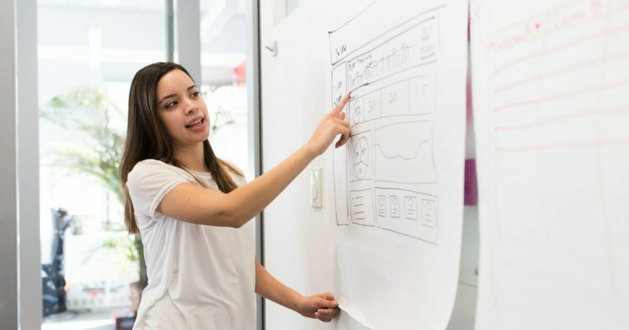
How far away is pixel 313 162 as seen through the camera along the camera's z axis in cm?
148

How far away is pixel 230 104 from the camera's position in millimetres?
2662

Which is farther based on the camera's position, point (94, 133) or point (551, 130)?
point (94, 133)

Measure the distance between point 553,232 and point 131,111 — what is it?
3.50 ft

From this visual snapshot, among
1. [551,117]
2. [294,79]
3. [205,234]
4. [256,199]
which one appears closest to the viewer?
[551,117]

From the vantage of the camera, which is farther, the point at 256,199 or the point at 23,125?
the point at 23,125

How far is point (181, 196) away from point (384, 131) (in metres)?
0.47

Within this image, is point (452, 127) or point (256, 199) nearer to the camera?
point (452, 127)

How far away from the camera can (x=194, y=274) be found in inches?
53.2

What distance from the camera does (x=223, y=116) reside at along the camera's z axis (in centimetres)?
265

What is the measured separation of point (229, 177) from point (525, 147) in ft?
3.14

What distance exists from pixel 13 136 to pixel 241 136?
0.91m

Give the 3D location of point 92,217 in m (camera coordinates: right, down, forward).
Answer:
(-0.95, 0.23, 2.41)

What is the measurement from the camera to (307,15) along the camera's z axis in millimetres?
1524

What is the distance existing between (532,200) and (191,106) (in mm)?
904

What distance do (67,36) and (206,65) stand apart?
0.58 metres

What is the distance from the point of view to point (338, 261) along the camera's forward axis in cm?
131

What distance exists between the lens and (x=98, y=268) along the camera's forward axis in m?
2.43

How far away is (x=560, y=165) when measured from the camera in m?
0.67

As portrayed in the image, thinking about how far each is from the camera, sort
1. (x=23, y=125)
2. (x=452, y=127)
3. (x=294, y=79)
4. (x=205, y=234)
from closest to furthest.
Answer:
(x=452, y=127) < (x=205, y=234) < (x=294, y=79) < (x=23, y=125)

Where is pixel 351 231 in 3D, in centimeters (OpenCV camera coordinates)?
(8, 14, 123)

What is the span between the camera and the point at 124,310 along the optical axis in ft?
8.11

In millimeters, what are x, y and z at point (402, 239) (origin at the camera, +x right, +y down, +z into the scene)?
(158, 134, 1014)
